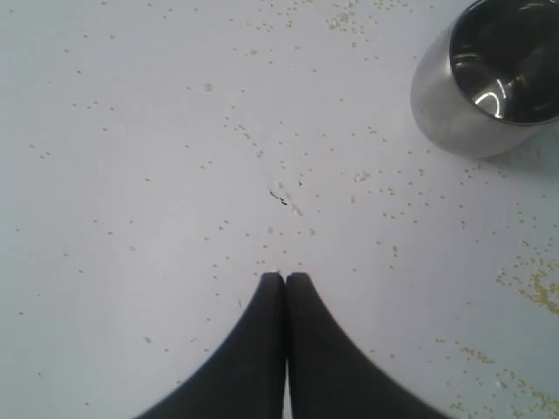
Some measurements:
Distance of the surface at (61,31) from the lens? Round it.

30 cm

What's the camera depth reading for the surface at (503,115)? Round it.

26 cm

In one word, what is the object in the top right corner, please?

Cup

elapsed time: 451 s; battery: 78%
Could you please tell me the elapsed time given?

The elapsed time is 451 s.

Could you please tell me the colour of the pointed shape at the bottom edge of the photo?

Black

From where this photo was taken, how far away is the cup at pixel (485,78)? Round it.

26 cm

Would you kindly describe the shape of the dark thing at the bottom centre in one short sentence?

It is roughly triangular, with its tip pointing up.

nearer the camera? the surface at (448,162) or the surface at (537,44)

the surface at (537,44)

